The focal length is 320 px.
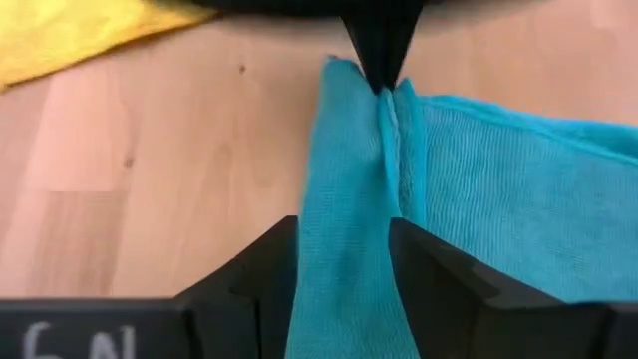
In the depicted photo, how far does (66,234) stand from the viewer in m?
0.141

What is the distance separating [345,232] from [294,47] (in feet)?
0.367

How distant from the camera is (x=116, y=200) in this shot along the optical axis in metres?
0.149

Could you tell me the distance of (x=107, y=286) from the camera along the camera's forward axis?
0.136 m

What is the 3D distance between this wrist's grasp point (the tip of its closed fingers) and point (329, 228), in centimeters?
4.0

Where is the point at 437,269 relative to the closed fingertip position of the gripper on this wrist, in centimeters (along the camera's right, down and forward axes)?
(1.5, 0.1, -4.0)

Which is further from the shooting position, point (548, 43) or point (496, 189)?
point (548, 43)

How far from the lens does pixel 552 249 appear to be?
0.159 m

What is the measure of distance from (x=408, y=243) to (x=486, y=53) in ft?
0.555

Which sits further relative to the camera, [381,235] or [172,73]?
[172,73]

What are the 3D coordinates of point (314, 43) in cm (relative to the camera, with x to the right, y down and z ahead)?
(-0.3, -8.1, 19.0)

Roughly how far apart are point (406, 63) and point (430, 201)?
3.39 inches

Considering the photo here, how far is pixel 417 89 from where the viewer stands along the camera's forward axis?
0.186 metres

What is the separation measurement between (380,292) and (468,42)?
16.2cm

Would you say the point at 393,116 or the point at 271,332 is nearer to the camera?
the point at 271,332

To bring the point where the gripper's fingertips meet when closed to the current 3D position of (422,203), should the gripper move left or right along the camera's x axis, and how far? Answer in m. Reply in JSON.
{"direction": "right", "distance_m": 0.040}

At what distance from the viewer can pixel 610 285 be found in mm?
156

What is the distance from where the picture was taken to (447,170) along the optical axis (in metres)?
0.169

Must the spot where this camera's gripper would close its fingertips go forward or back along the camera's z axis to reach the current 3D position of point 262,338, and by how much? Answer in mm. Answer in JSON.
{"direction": "back", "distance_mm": 46}

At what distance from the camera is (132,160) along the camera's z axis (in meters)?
0.157

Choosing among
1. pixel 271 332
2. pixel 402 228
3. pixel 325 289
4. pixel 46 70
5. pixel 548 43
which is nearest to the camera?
pixel 271 332

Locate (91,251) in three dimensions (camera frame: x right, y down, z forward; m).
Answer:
(-0.100, 0.031, 0.140)

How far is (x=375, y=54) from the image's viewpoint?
0.522 ft

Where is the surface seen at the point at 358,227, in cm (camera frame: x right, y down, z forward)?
(1.8, 2.2, 15.0)

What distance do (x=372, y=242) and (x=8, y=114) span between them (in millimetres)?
188

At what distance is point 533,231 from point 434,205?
2.05 inches

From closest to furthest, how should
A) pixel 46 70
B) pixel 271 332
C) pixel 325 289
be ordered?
1. pixel 271 332
2. pixel 325 289
3. pixel 46 70
